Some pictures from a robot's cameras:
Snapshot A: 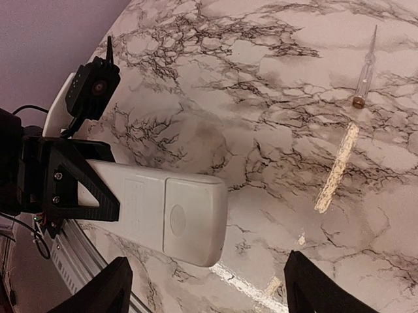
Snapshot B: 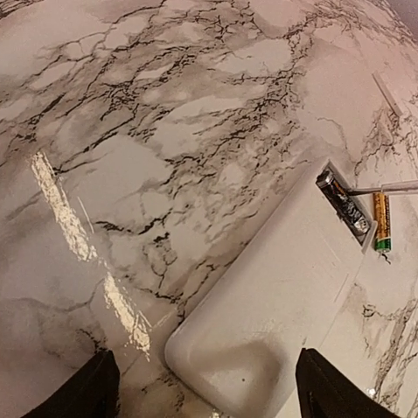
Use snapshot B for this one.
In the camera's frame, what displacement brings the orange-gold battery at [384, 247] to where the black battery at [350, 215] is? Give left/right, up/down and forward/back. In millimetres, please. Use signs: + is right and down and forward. (-29, -21, -6)
